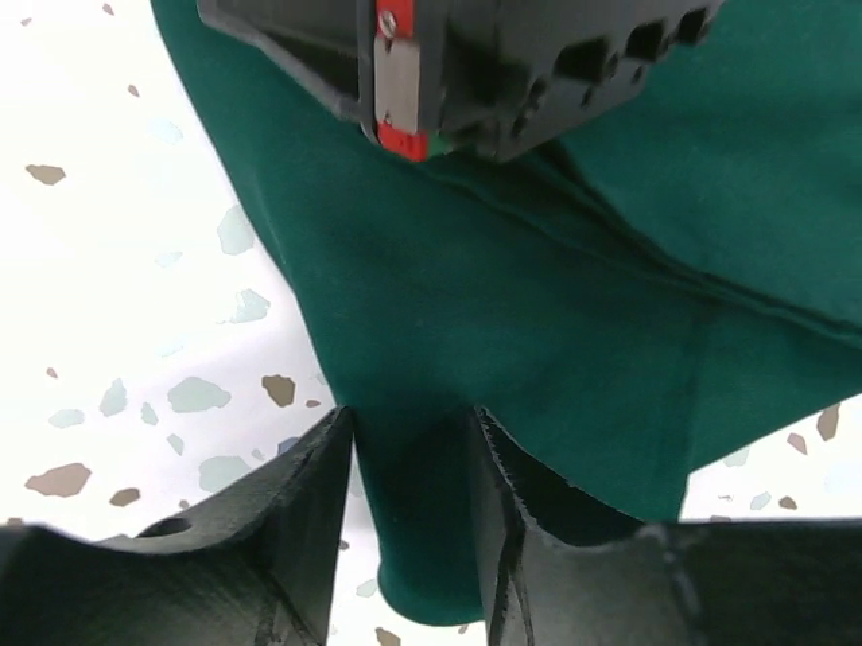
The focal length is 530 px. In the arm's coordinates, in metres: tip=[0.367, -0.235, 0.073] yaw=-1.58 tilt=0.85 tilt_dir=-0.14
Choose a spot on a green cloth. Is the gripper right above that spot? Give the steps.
Green cloth: pixel (639, 288)
Where the gripper would land: (400, 398)
Gap right in the picture ≈ 0.092 m
Gap up in the picture ≈ 0.040 m
Picture right, in the arm's axes = (cos(yaw), sin(yaw)) = (cos(-1.58), sin(-1.58)) = (-0.009, -1.000)
Picture up, in the arm's axes = (-sin(yaw), cos(yaw)) = (1.000, -0.009)
Move = gap right × picture right + gap up × picture up = 0.092 × (-0.009, -1.000) + 0.040 × (1.000, -0.009) = (0.039, -0.092) m
Target = tip + move = (0.367, -0.235) + (0.039, -0.092) = (0.406, -0.327) m
Length of the move = √(0.039² + (-0.092)²) = 0.100 m
Lined up (within 0.02 m)? 0.100 ≥ 0.02, so no
